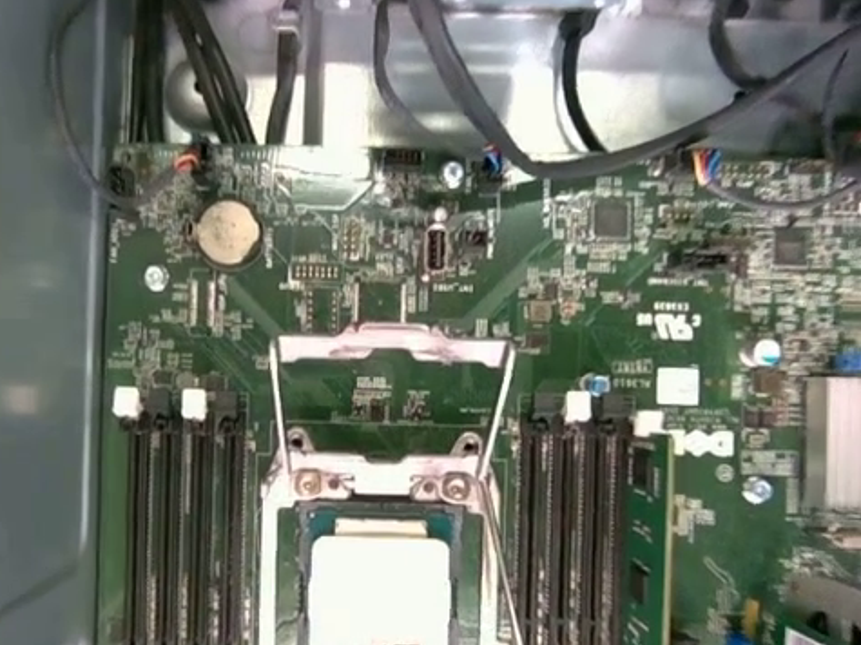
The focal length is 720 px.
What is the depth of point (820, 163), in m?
0.230
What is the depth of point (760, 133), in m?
0.242
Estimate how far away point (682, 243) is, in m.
0.230
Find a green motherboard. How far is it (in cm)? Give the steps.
Position in the image: (580, 359)
Edges: (102, 461), (806, 482)
Size in pixels = √((806 - 102)² + (482 - 461)²) = 704 px
True size ≈ 22.6 cm
Distance from the camera = focal length · true size / size in pixels = 720 · 22.6 / 704 = 23.1 cm
